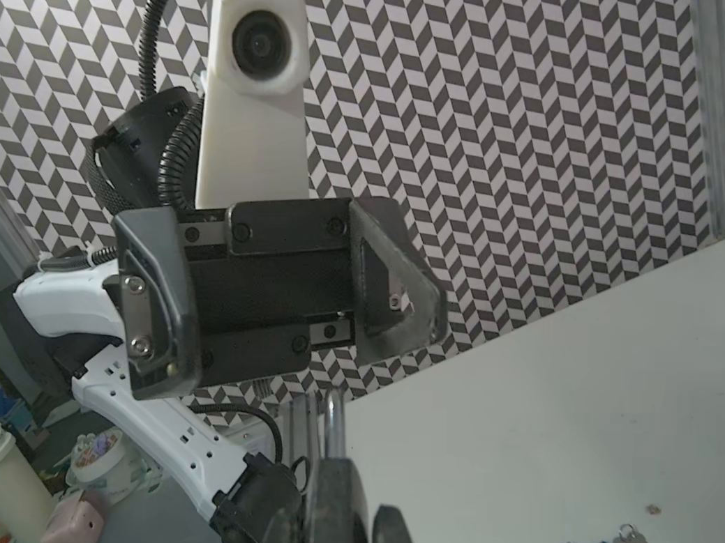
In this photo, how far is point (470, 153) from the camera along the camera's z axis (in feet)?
2.35

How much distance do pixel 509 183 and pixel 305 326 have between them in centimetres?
62.0

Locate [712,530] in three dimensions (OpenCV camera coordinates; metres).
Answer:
(0.299, 0.210, 0.425)

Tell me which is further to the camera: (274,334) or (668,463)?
(668,463)

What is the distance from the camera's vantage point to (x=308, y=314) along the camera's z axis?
0.20 metres

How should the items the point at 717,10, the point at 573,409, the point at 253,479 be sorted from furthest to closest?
the point at 717,10 → the point at 573,409 → the point at 253,479

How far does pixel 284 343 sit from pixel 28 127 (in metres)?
0.63

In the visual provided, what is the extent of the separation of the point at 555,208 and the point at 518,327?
20.0 centimetres

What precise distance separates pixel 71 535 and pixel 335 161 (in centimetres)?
64.7

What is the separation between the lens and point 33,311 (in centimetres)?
40.1

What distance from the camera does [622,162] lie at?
75.8 centimetres

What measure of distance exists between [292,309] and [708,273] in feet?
2.41

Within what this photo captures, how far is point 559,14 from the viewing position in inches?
26.18

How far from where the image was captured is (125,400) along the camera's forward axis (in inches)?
17.76

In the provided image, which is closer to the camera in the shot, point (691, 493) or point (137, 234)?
point (137, 234)

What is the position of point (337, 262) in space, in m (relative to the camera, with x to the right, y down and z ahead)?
(-0.011, -0.003, 0.200)

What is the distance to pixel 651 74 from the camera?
28.21 inches

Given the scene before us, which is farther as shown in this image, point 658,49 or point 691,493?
point 658,49

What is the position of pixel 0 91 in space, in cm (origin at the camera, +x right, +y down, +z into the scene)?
(-48.4, -22.4, 57.9)

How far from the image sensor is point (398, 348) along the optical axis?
155mm

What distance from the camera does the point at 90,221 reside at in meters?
0.66

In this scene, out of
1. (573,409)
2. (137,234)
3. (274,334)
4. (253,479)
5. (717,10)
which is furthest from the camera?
(717,10)
